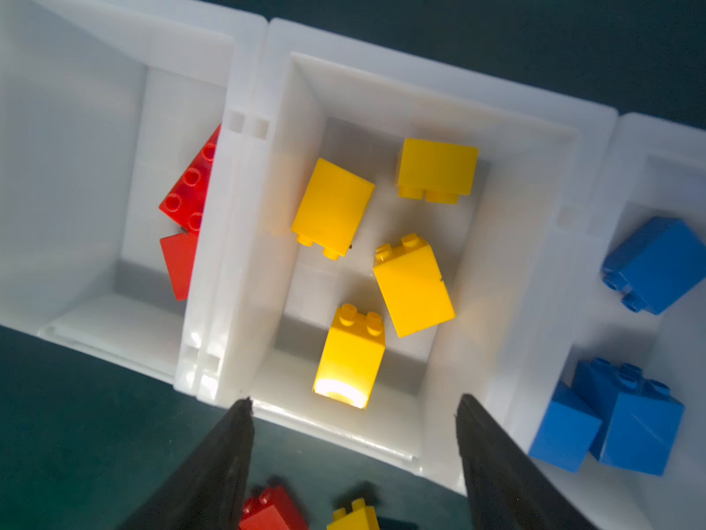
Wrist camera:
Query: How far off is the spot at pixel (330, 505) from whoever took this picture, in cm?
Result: 22.6
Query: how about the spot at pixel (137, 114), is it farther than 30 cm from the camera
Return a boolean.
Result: false
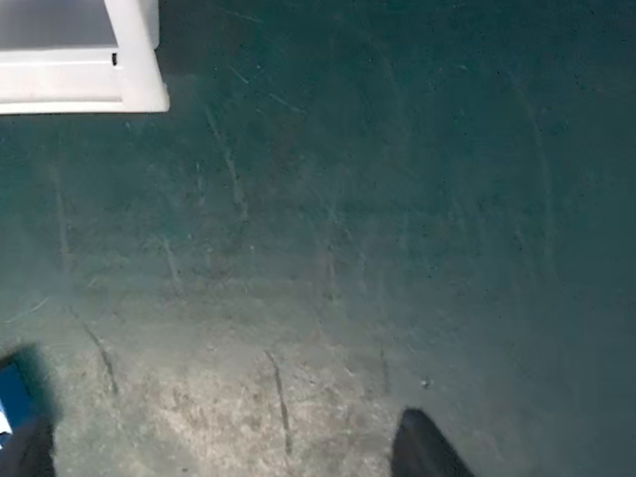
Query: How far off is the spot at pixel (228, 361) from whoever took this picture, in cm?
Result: 27.4
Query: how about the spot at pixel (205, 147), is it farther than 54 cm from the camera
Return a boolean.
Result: false
